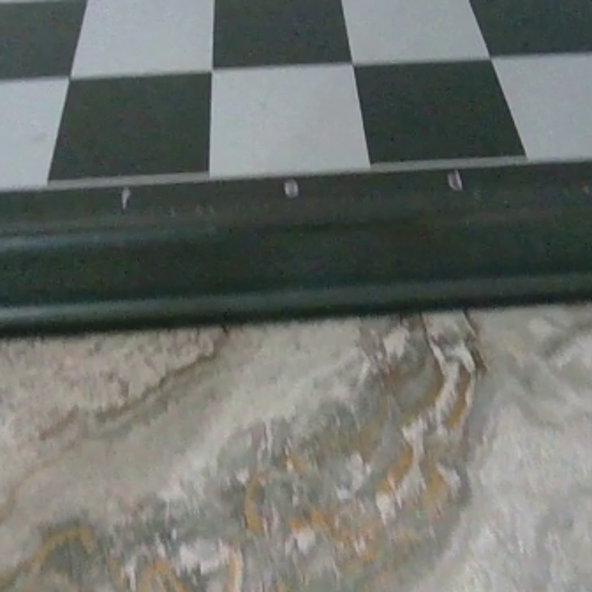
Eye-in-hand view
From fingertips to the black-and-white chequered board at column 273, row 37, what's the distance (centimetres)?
That's about 14.4 cm.
